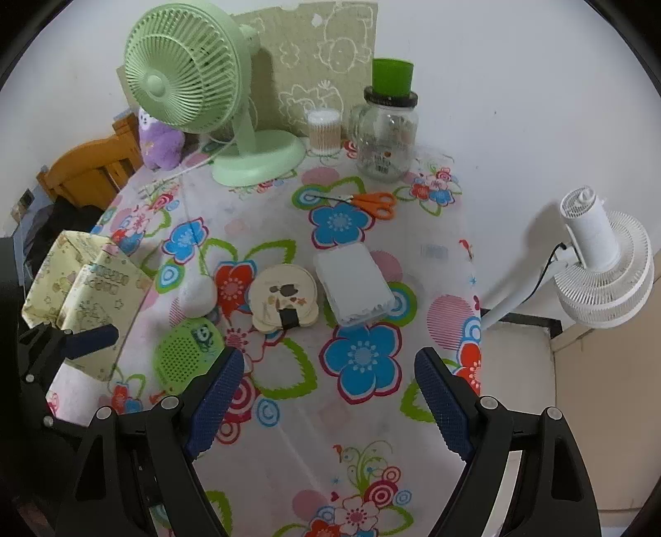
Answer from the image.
Prompt: How far away does the speaker located at (186, 351) sit from the point where this was shot?
Response: Somewhere near 9.1 in.

Prompt: Depth of pixel (516, 253) from the viewer?
Response: It's roughly 23.1 in from the lens.

Prompt: Say which is nearer to the lens: pixel (360, 272) or pixel (493, 372).
Response: Pixel (360, 272), it seems.

Prompt: Please tell me the depth of pixel (404, 131) as seen from the camera.
Response: Looks like 11.0 in.

Prompt: How far from the camera would you say pixel (399, 469) is?
Response: It's about 6.9 in away.

